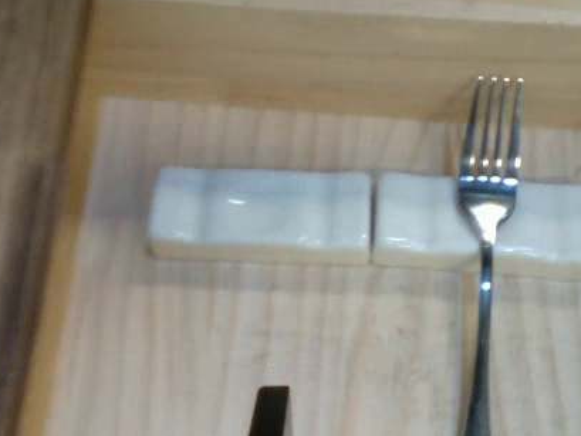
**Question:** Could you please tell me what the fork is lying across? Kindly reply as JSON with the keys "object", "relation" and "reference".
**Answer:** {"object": "fork", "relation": "on", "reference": "glossy white block"}

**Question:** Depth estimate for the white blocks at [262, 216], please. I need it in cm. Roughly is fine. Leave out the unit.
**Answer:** 40

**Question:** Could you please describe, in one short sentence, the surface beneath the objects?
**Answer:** It is a light-coloured wooden surface with visible grain.

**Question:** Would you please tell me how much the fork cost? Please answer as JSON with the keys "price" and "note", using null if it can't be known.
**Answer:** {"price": null, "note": "I'm sorry, but the price of the fork can't be told from the photo."}

